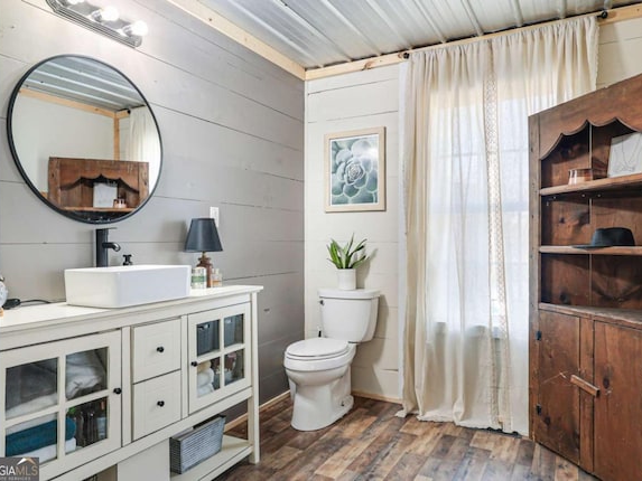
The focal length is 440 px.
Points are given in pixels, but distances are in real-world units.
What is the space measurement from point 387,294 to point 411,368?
1.73 ft

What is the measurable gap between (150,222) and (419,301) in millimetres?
1700

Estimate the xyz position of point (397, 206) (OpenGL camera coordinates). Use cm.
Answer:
(54, 24, -311)

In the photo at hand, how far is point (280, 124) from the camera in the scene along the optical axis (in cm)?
317

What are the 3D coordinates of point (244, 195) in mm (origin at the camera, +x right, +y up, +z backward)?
(-485, 290, -2830)

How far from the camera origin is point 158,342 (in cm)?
177

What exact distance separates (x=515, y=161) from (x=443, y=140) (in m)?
0.47

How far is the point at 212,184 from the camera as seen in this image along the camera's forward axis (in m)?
2.58

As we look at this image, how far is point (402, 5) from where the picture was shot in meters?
2.46

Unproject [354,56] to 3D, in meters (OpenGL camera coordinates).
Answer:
(0.24, 1.32, -3.18)

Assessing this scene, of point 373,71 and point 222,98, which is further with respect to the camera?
point 373,71

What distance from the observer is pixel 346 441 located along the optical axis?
2.54 metres

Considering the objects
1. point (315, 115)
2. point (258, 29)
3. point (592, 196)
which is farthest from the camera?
point (315, 115)

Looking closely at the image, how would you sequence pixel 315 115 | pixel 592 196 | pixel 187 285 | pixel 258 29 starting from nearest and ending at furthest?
pixel 187 285 < pixel 592 196 < pixel 258 29 < pixel 315 115

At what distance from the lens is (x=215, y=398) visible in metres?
2.06

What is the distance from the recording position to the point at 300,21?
8.71 ft

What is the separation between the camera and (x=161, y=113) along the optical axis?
2.27 m

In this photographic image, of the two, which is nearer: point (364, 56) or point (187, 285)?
point (187, 285)

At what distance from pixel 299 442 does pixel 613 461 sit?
61.1 inches

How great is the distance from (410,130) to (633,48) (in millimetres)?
1292

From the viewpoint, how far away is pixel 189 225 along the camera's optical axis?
2.40m

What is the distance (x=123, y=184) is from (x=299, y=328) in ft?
5.87

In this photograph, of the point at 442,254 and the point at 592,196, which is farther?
the point at 442,254
